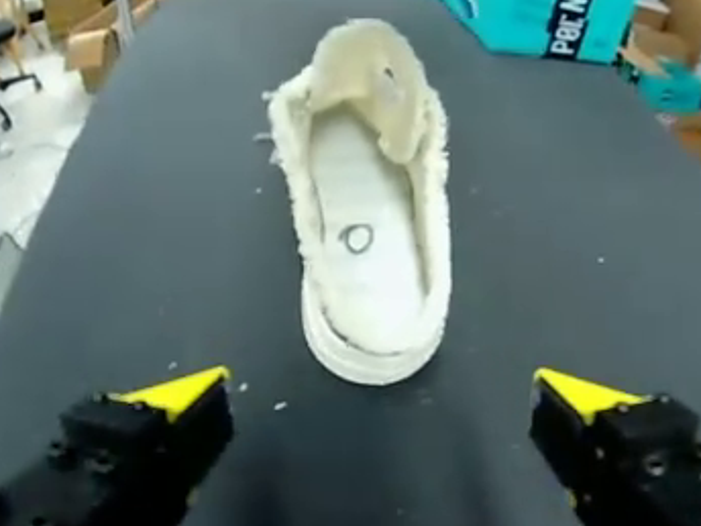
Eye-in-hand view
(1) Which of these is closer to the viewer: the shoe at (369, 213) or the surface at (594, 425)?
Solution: surface at (594, 425)
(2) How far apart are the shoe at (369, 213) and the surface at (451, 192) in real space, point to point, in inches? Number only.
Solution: 3.3
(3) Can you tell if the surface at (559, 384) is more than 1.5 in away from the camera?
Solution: yes
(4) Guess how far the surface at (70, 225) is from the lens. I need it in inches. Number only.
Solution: 11.1
